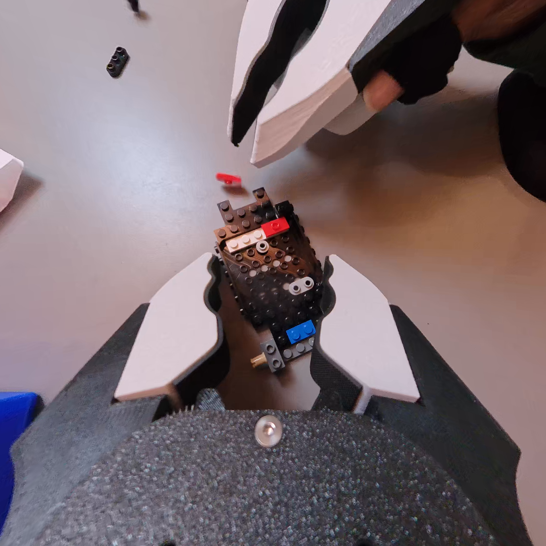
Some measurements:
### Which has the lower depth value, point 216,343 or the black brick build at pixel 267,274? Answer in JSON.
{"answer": "point 216,343"}

